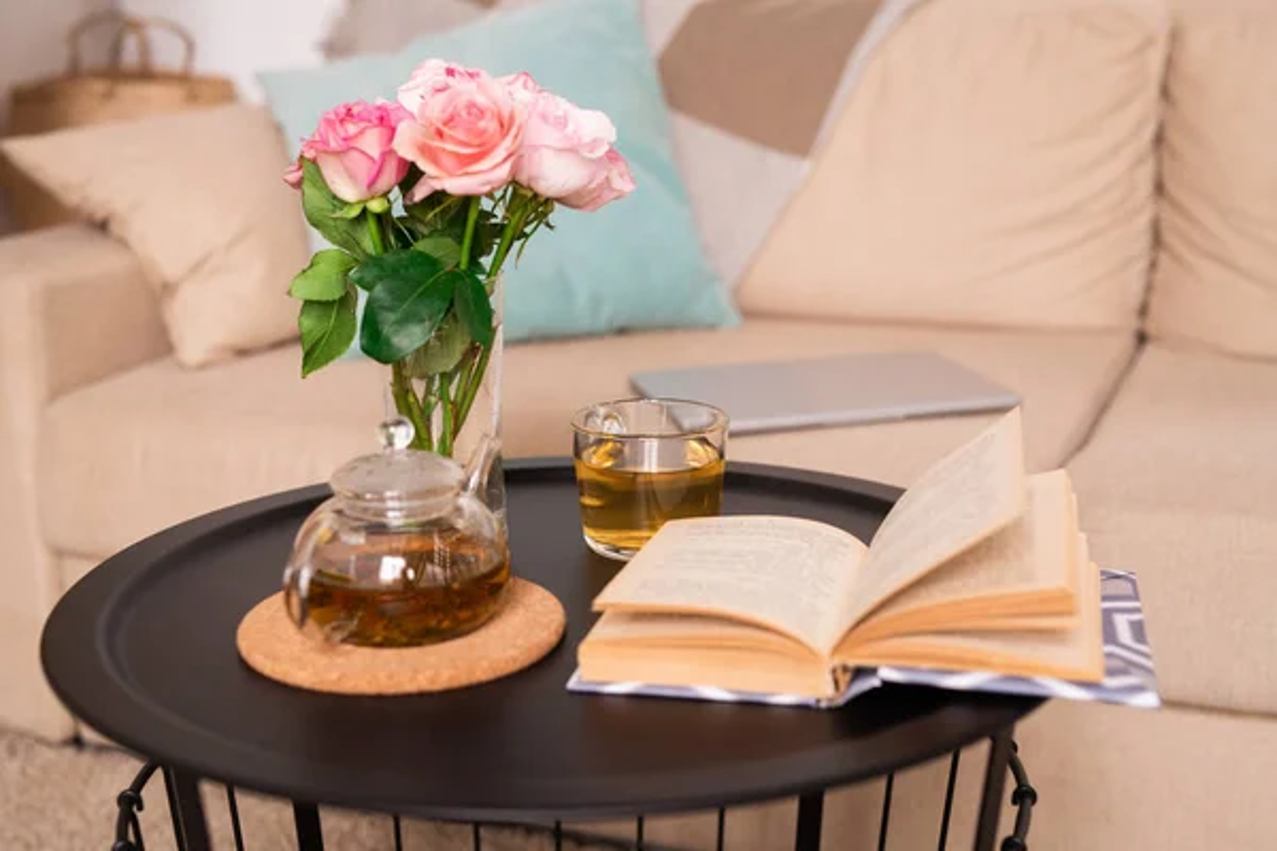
Work out how long the laptop at (831, 392) is. I need it in centimeters.
33.4cm

Estimate, in the real 3D scene, the distance from the open book at (858, 594) to the cork coaster at (411, 662). I need it in centimeters.
25.0cm

between the laptop at (831, 392) and the cork coaster at (411, 662) which is further from camera
the laptop

Compute the real length of the cork coaster at (411, 662). I need it in centimeters.
17.7cm

Let me know the depth of the open book at (858, 594). I need it in centimeters.
110.1cm

